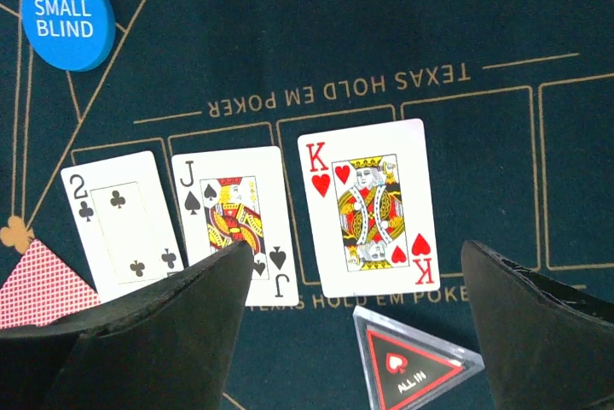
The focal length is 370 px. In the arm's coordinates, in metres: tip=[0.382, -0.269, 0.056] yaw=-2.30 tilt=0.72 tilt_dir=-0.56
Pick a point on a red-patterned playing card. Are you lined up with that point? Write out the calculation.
Red-patterned playing card: pixel (43, 294)
Spot straight below the gripper: (365, 226)
Error right in the picture ≈ -0.207 m
Error up in the picture ≈ -0.051 m
Picture right, in the arm's axes = (cos(yaw), sin(yaw)) = (cos(-2.30), sin(-2.30)) = (-0.666, -0.746)
Picture up, in the arm's axes = (-sin(yaw), cos(yaw)) = (0.746, -0.666)
Move = error right * picture right + error up * picture up = -0.207 * (-0.666, -0.746) + (-0.051) * (0.746, -0.666) = (0.100, 0.188) m
New position = tip + move = (0.382, -0.269) + (0.100, 0.188) = (0.482, -0.081) m
Distance to move = sqrt(0.100^2 + 0.188^2) = 0.213 m
Lined up (within 0.02 m)? 0.213 >= 0.02, so no
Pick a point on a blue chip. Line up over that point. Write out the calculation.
Blue chip: pixel (68, 26)
Spot straight below the gripper: (365, 226)
Error right in the picture ≈ -0.154 m
Error up in the picture ≈ 0.104 m
Picture right, in the arm's axes = (cos(yaw), sin(yaw)) = (cos(-2.30), sin(-2.30)) = (-0.666, -0.746)
Picture up, in the arm's axes = (-sin(yaw), cos(yaw)) = (0.746, -0.666)
Move = error right * picture right + error up * picture up = -0.154 * (-0.666, -0.746) + 0.104 * (0.746, -0.666) = (0.180, 0.046) m
New position = tip + move = (0.382, -0.269) + (0.180, 0.046) = (0.562, -0.223) m
Distance to move = sqrt(0.180^2 + 0.046^2) = 0.186 m
Lined up to begin with (within 0.02 m)? 0.186 >= 0.02, so no
